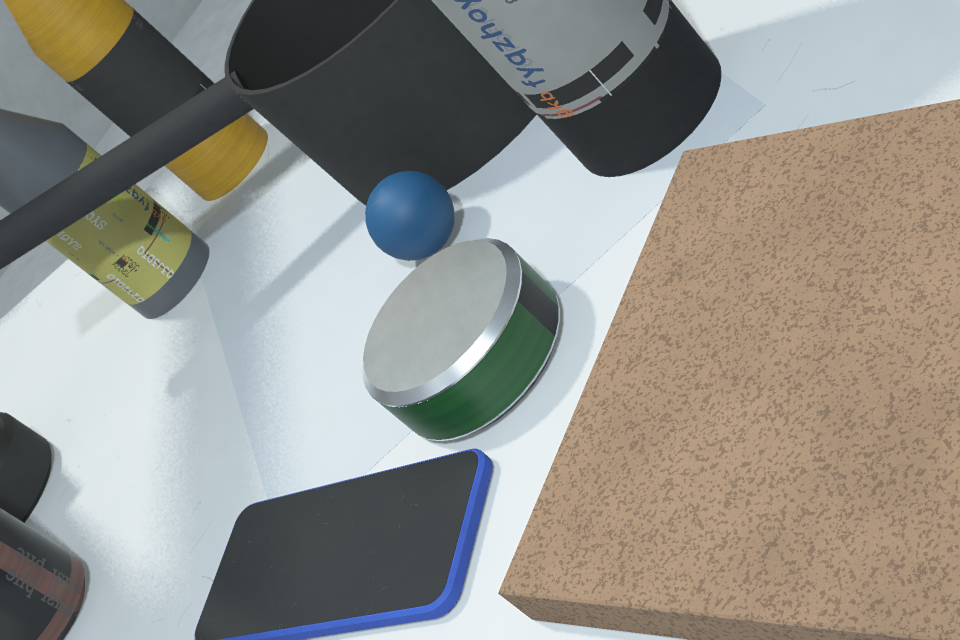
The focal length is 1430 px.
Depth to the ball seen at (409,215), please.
approx. 664 mm
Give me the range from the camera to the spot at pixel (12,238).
approx. 750 mm
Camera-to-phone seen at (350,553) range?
approx. 578 mm
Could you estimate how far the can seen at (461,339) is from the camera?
approx. 568 mm
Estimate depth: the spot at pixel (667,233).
approx. 547 mm
